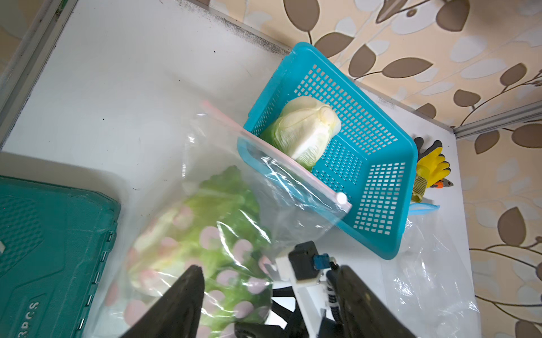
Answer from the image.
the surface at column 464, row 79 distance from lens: 0.528 meters
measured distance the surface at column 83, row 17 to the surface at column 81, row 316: 0.437 meters
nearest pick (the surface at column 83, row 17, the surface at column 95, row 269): the surface at column 95, row 269
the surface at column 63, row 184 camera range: 0.273 meters
